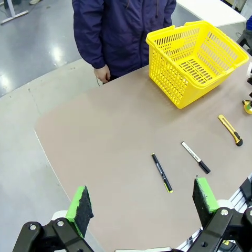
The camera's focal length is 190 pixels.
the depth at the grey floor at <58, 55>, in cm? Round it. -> Approximately 196 centimeters.
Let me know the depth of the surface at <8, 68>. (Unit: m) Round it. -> It's roughly 1.82 meters from the lens.
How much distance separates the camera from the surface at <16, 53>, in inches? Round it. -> About 76 inches.
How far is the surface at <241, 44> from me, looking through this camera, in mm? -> The depth is 2391 millimeters.
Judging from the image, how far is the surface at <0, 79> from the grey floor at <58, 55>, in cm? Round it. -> Looks like 72 centimeters.
